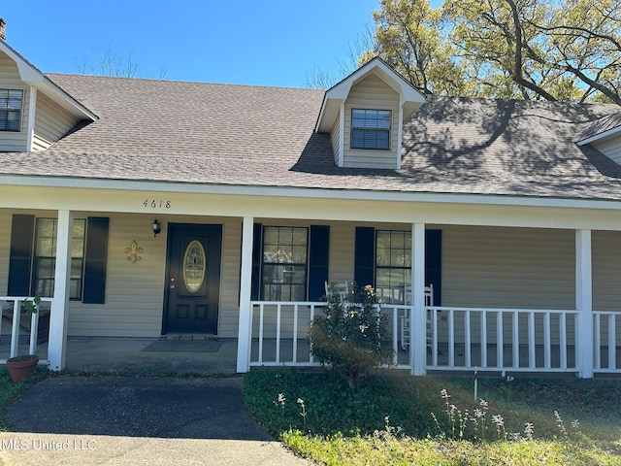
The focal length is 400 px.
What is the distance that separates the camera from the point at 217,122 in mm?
8305

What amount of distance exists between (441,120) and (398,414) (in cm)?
683

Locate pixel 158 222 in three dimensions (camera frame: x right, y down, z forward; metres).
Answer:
(-2.81, -0.19, 7.49)

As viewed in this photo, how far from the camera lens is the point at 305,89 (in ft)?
34.6

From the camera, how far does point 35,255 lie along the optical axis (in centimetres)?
734

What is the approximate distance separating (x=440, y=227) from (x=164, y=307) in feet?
17.6

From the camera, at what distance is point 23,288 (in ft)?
23.6

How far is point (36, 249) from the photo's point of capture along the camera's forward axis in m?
7.36

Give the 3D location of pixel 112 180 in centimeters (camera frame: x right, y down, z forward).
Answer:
(-253, -67, 516)

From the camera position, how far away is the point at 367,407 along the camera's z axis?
4367mm

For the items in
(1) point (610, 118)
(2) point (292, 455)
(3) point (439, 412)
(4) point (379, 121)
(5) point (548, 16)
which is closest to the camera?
(2) point (292, 455)

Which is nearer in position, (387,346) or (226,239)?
(387,346)

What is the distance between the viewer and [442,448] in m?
3.66

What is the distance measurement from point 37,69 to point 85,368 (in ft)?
15.7

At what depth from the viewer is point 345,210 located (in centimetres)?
561

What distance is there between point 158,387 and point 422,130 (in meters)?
6.94

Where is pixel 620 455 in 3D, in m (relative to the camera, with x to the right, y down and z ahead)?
(2.76, 1.98, 3.60)

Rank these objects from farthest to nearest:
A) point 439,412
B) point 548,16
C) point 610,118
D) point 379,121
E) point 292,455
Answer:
1. point 548,16
2. point 610,118
3. point 379,121
4. point 439,412
5. point 292,455

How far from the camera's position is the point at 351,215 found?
562 centimetres

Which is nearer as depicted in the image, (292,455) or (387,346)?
(292,455)

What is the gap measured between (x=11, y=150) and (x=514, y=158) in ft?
28.9

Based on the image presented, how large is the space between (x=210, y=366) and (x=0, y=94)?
18.9 feet

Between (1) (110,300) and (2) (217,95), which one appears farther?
(2) (217,95)
